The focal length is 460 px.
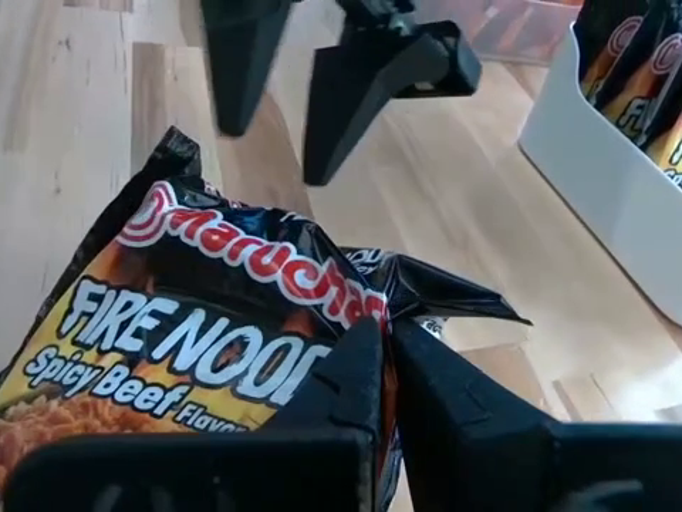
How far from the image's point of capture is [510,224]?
0.276 metres

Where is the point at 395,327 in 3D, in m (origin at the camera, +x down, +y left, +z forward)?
(0.015, -0.012, 0.097)

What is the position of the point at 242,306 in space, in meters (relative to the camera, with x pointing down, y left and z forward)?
(0.013, 0.026, 0.122)

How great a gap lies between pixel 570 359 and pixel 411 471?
16.9 centimetres

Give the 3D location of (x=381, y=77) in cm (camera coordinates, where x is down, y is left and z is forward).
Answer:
(-7.3, -1.7, 19.0)

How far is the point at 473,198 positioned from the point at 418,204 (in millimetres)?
41

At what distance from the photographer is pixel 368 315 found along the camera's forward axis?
0.105 metres

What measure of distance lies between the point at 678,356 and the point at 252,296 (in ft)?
0.770

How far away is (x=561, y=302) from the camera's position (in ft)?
0.800

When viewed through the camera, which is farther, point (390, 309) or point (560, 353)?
point (560, 353)

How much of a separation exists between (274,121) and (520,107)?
0.697 ft

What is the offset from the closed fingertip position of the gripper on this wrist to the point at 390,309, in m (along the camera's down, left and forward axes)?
(-0.005, -0.001, 0.007)

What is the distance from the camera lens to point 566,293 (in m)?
0.249

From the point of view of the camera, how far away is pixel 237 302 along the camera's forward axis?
0.122 m

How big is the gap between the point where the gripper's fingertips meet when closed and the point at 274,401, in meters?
0.032

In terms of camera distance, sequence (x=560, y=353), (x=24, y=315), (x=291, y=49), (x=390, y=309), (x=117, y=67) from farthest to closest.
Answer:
(x=291, y=49)
(x=117, y=67)
(x=560, y=353)
(x=24, y=315)
(x=390, y=309)

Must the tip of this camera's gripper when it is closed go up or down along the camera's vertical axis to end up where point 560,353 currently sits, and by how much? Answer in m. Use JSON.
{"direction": "down", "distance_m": 0.028}

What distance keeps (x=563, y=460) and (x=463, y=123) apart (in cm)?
33.2

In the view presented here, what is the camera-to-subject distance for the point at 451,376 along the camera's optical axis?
0.244ft

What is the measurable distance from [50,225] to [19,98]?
9.6 cm

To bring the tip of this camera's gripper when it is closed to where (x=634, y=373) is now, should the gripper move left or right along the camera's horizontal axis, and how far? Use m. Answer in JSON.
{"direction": "right", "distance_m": 0.132}

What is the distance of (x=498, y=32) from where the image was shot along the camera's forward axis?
1.304 ft

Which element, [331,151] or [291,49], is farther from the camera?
[291,49]

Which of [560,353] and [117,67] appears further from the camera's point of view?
[117,67]

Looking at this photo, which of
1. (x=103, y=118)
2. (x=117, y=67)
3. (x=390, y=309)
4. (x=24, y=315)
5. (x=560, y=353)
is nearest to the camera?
(x=390, y=309)

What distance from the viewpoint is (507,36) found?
0.404 m

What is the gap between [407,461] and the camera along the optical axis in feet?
0.280
